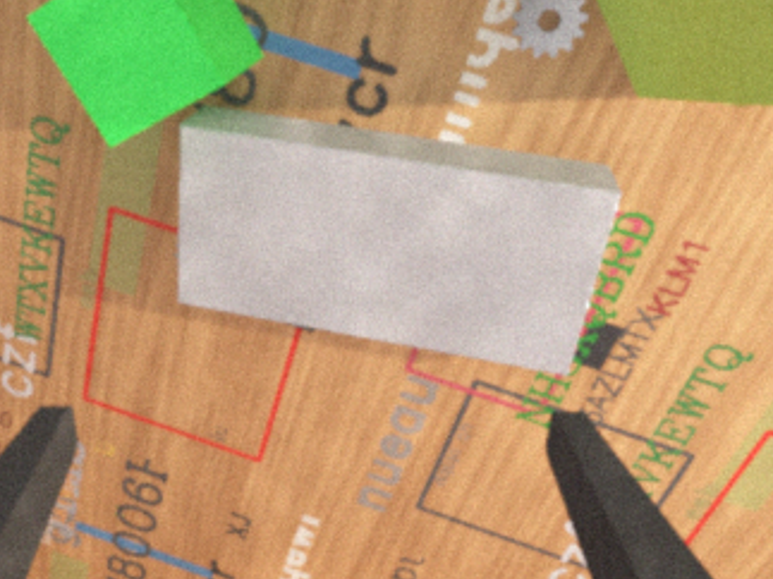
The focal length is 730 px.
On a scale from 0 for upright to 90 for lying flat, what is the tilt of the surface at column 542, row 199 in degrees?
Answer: 90
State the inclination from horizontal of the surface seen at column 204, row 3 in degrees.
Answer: 90
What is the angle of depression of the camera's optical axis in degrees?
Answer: 61
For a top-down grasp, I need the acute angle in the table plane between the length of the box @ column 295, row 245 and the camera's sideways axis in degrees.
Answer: 8
